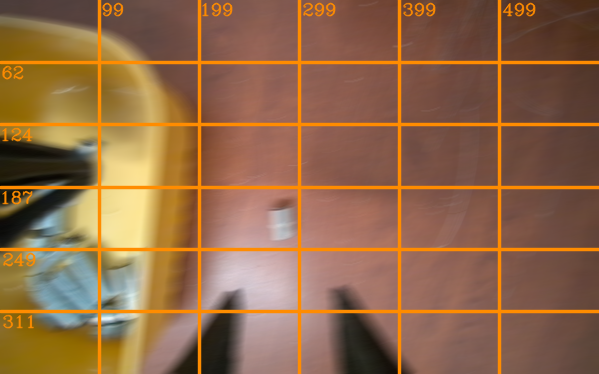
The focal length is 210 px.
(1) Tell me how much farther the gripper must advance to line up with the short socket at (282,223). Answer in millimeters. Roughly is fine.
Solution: Along the gripper's pointing direction, the short socket at (282,223) lies ahead of the fingertips by 81 mm.
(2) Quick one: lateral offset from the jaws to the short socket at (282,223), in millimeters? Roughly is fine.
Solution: The TCP must translate sideways to align with the short socket at (282,223), by 9 mm to the left.
